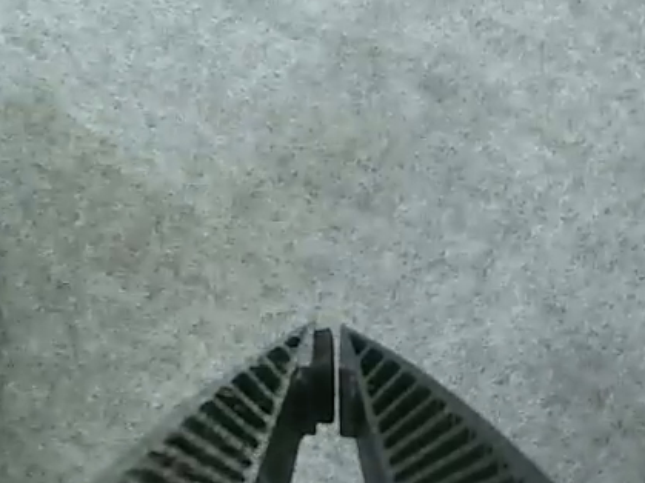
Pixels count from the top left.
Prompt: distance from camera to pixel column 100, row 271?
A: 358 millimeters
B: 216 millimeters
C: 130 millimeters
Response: B

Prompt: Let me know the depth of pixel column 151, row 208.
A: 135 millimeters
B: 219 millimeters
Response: B

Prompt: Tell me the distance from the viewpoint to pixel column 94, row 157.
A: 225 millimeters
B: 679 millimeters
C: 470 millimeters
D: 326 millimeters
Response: A

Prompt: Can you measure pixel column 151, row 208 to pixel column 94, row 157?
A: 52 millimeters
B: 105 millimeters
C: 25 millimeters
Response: C

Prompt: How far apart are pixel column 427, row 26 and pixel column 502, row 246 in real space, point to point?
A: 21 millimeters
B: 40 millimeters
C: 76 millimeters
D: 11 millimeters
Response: C

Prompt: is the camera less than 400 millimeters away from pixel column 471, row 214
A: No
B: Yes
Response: B

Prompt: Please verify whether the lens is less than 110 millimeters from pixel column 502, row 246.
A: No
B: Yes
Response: A

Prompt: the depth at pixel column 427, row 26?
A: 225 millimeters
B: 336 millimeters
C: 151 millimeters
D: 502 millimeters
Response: A

